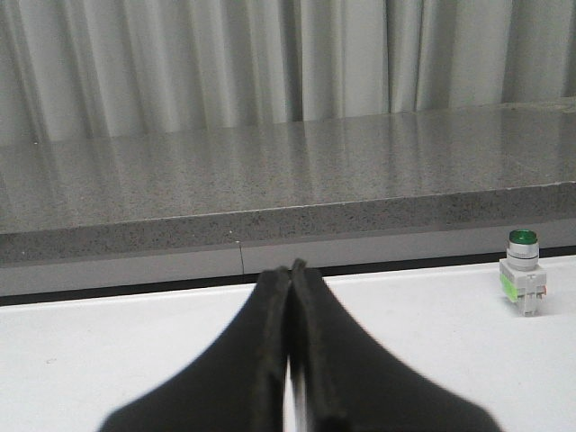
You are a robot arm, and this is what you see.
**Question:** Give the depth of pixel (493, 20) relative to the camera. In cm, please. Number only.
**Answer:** 106.9

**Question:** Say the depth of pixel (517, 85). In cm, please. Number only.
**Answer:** 114.9

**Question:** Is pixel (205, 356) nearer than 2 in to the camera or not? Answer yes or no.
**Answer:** No

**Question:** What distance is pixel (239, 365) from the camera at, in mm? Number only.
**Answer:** 73

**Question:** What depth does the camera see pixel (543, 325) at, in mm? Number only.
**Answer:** 424

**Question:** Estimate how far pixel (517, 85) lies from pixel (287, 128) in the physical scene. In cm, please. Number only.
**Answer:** 61.5

